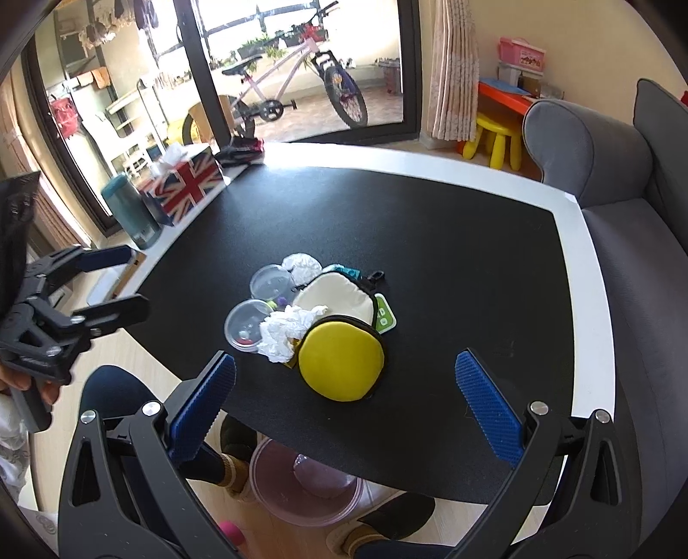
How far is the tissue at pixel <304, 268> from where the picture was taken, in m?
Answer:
0.297 m
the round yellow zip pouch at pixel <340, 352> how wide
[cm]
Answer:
7.1 cm
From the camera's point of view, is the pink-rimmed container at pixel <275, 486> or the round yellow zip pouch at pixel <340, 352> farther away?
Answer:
the pink-rimmed container
